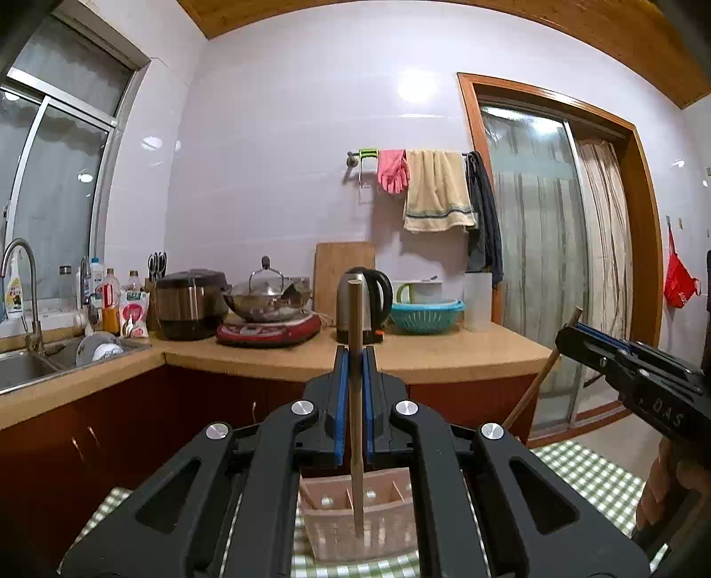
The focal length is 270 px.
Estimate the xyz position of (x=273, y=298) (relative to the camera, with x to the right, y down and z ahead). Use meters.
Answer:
(-0.248, 0.035, 0.805)

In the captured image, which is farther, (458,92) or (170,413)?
(458,92)

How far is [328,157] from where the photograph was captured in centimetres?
118.2

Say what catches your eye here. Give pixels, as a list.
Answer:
- desk [577,449]
- green checked cloth [600,479]
- pink basket [389,530]

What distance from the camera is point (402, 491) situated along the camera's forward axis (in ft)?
0.97

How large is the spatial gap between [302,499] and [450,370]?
43.7 centimetres

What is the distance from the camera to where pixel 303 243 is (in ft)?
3.96

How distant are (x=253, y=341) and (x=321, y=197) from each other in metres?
0.73

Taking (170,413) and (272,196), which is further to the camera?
(272,196)

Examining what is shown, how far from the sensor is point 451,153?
1.04m

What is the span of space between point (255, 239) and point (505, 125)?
1.62 meters

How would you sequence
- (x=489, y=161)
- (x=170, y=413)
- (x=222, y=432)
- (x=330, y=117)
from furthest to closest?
1. (x=330, y=117)
2. (x=489, y=161)
3. (x=170, y=413)
4. (x=222, y=432)

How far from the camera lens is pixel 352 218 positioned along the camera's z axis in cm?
118.0

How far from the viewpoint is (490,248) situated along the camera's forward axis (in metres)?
1.01

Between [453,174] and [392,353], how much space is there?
0.79 metres

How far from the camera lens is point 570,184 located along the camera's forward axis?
1256 mm

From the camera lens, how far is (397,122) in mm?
1143

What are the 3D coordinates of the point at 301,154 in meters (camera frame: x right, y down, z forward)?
(-0.261, -0.635, 1.195)
